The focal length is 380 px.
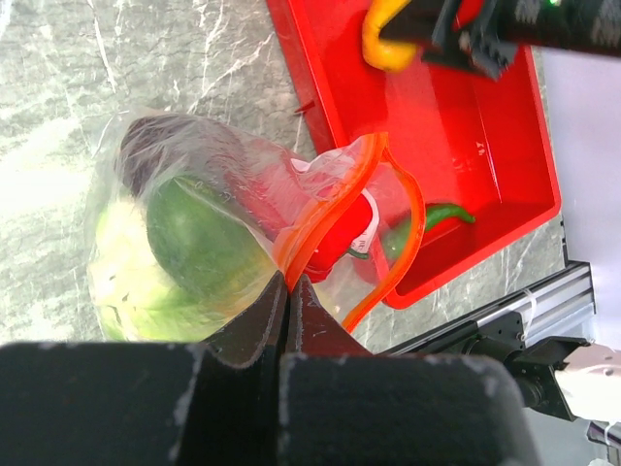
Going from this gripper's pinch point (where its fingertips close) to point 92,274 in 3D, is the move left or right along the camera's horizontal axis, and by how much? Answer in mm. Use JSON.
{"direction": "left", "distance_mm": 169}

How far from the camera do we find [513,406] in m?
0.031

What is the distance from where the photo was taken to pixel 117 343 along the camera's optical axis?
0.034 m

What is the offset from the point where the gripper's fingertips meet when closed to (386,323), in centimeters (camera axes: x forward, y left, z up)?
(31.7, -10.1, -9.1)

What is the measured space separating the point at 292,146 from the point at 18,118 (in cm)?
23.8

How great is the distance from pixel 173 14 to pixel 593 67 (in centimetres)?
58.7

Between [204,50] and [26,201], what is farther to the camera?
[204,50]

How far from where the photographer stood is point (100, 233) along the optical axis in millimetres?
306

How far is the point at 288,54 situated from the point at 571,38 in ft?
0.782

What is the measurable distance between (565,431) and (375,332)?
1.485ft

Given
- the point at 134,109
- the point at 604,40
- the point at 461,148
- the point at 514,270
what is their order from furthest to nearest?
the point at 514,270 > the point at 461,148 > the point at 134,109 > the point at 604,40

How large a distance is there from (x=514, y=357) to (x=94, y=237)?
0.470 metres

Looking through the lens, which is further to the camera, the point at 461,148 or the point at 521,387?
the point at 461,148

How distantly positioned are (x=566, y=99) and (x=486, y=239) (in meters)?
0.344

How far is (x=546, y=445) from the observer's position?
2.029 feet

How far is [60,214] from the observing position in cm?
31.7

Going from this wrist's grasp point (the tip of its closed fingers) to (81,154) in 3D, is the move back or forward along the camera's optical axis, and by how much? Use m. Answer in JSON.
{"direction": "forward", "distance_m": 0.172}

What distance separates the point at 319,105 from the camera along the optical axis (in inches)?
13.11

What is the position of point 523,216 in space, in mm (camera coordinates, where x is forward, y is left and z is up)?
(458, -260, 23)

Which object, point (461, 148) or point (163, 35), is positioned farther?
point (461, 148)

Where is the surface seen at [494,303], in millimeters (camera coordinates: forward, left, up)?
(549, -269, -99)

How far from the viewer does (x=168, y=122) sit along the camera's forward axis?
32.1cm

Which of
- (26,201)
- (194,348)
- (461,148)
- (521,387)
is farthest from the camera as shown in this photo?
(461,148)

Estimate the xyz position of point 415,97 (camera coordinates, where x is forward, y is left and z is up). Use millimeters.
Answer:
(461, -130, 168)

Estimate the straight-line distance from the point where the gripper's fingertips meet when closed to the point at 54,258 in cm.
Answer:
26.7

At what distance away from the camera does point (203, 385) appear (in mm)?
38

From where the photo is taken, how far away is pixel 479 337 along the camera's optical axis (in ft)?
1.705
